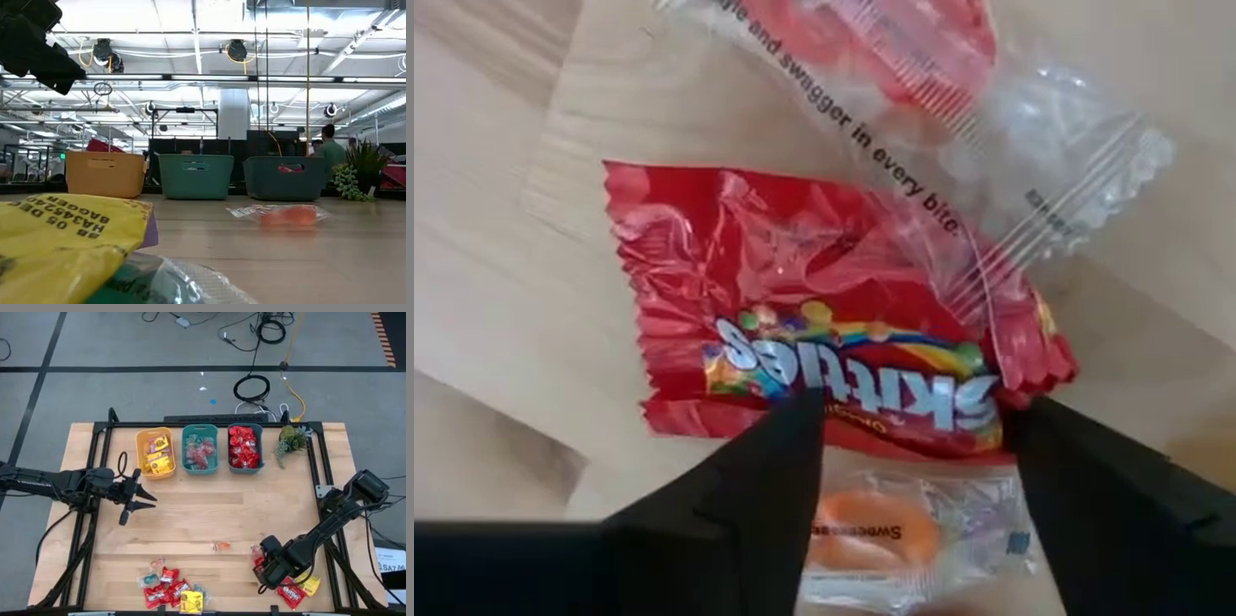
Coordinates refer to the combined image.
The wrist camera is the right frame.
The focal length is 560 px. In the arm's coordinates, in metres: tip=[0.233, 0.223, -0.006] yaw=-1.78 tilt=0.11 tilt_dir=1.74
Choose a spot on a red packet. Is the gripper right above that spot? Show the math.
Red packet: pixel (831, 343)
Spot straight below the gripper: (920, 406)
Gap right in the image ≈ -0.015 m
Gap up in the image ≈ 0.018 m
Image right, in the arm's axes = (cos(yaw), sin(yaw)) = (cos(-1.78), sin(-1.78)) = (-0.208, -0.978)
Image up, in the arm's axes = (-sin(yaw), cos(yaw)) = (0.978, -0.208)
Move = gap right · image right + gap up · image up = -0.015 · (-0.208, -0.978) + 0.018 · (0.978, -0.208) = (0.021, 0.011) m
Target = tip + move = (0.233, 0.223) + (0.021, 0.011) = (0.254, 0.234) m
Distance to move = √(0.021² + 0.011²) = 0.024 m
Lined up (within 0.02 m)? 0.024 ≥ 0.02, so no
